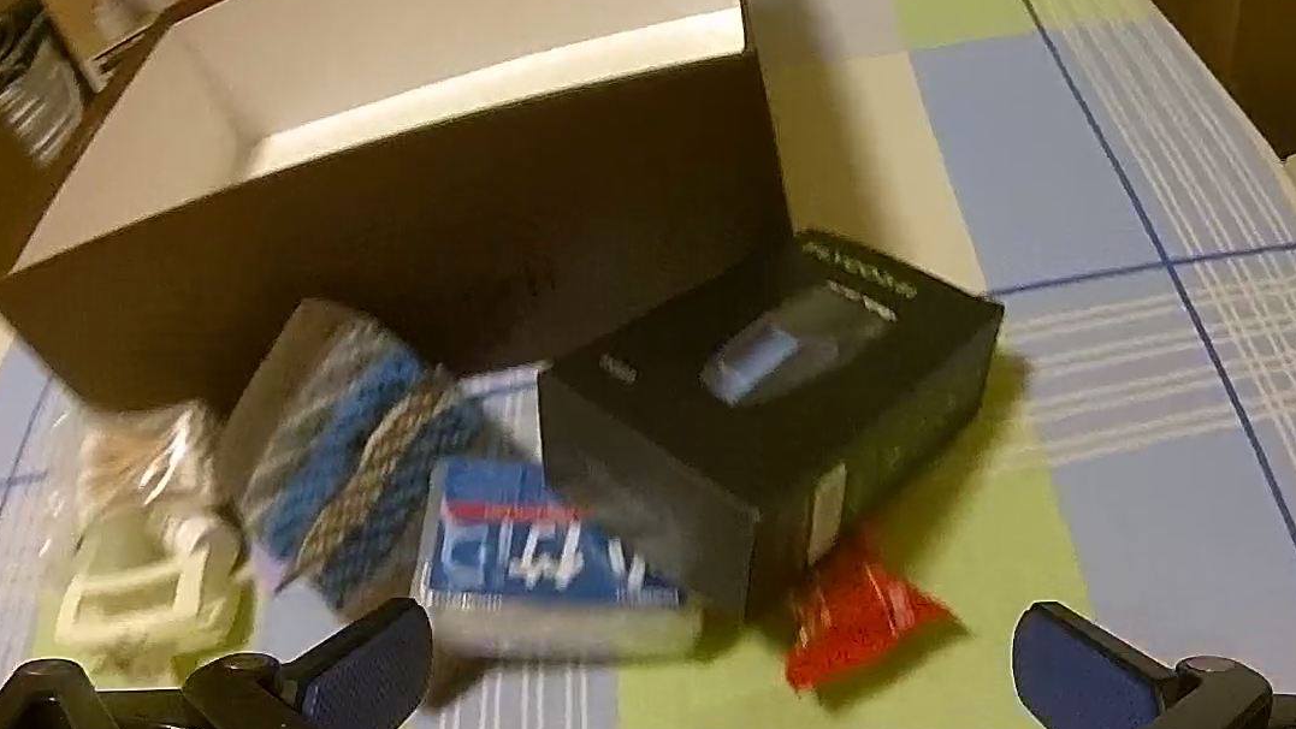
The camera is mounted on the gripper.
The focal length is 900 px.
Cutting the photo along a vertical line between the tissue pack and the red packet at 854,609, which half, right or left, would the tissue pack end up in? left
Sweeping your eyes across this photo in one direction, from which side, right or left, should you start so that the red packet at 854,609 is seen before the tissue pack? right
